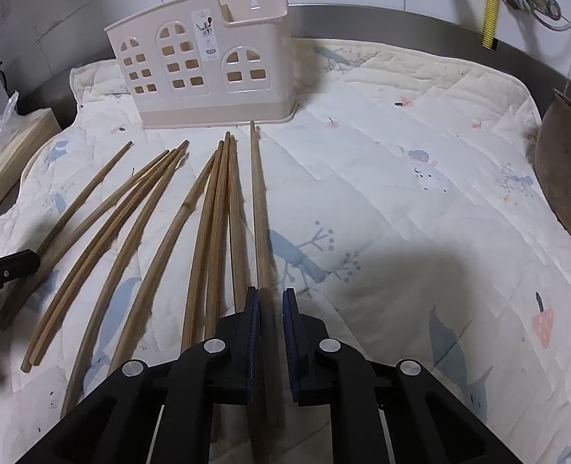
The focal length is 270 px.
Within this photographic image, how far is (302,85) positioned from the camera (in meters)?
0.292

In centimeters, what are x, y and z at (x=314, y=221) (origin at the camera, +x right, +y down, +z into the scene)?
(1.8, -0.7, 16.7)

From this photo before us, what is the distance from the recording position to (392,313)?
0.125 m

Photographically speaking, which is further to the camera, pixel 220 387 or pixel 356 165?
pixel 356 165

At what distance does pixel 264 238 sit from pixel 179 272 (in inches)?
2.17

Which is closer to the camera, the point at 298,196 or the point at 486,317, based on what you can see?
the point at 486,317

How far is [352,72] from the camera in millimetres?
277

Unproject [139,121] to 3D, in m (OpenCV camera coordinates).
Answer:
(-0.193, -0.149, 0.294)

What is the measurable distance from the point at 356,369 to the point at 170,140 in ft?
0.884

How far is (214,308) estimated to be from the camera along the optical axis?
0.130 m

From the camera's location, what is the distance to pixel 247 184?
0.194 m

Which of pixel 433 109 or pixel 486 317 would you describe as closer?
pixel 486 317

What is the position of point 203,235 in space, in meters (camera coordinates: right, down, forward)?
(-0.051, 0.002, 0.159)

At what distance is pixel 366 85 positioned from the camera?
278mm

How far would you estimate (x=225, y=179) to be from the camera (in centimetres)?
19.3

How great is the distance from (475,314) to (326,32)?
327 mm

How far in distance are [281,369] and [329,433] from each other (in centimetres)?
3.9

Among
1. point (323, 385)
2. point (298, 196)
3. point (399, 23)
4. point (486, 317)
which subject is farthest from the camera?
point (399, 23)

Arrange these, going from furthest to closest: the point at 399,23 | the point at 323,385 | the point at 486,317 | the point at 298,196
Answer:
1. the point at 399,23
2. the point at 298,196
3. the point at 486,317
4. the point at 323,385

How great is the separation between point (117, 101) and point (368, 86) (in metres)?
0.376

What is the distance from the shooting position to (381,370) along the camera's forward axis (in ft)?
0.235

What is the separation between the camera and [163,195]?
19.5cm

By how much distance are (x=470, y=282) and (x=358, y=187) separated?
4.01 inches
